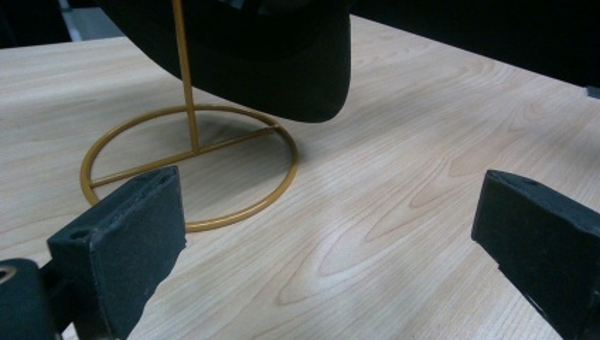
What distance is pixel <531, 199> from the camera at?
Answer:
Maybe 7.0 cm.
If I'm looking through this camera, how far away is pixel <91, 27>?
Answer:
The depth is 142.1 cm.
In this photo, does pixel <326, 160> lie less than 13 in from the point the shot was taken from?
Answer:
Yes.
